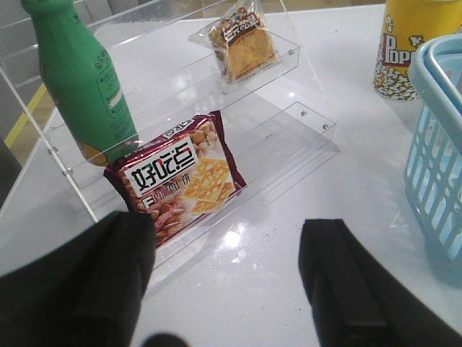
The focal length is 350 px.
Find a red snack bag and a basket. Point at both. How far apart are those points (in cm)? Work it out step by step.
Red snack bag: pixel (178, 178), depth ≈ 39.5 cm
Basket: pixel (434, 168), depth ≈ 36.9 cm
Difference across the image ≈ 26.9 cm
Depth difference = 39.5 - 36.9 = 2.6 cm
Distance = sqrt(difference across the image^2 + depth difference^2) = sqrt(26.9^2 + 2.6^2) = 27.0 cm
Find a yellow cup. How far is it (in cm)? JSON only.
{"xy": [413, 22], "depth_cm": 48.9}
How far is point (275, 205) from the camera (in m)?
0.466
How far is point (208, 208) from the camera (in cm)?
43.8
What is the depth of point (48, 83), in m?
0.325
